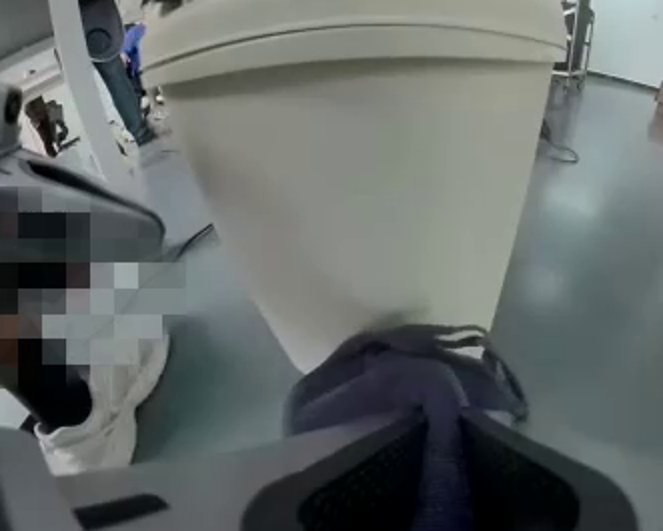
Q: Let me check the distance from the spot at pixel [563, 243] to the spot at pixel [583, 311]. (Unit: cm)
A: Around 20.2 centimeters, point to point.
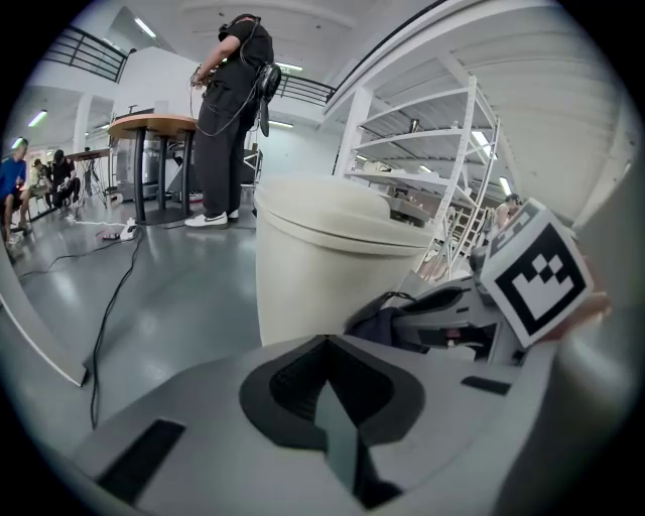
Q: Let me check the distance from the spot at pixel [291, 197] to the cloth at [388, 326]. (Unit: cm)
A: Around 17.0 centimeters, point to point.
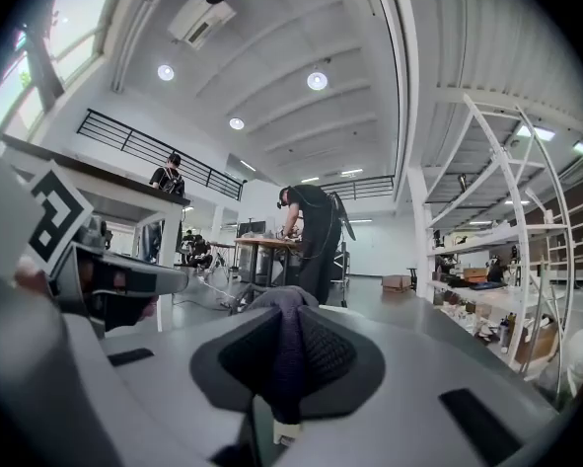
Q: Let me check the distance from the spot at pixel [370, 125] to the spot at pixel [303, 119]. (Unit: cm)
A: Around 273.3 centimeters, point to point.
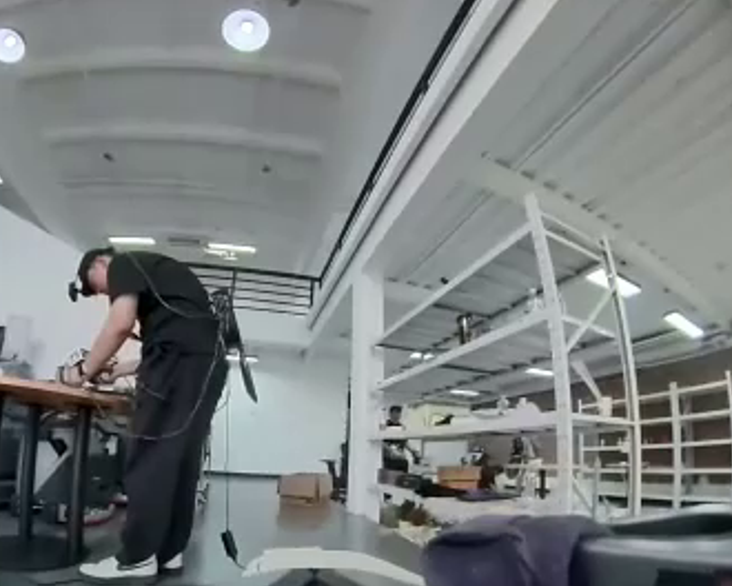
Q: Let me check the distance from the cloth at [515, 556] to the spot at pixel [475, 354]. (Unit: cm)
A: Around 184.6 centimeters, point to point.
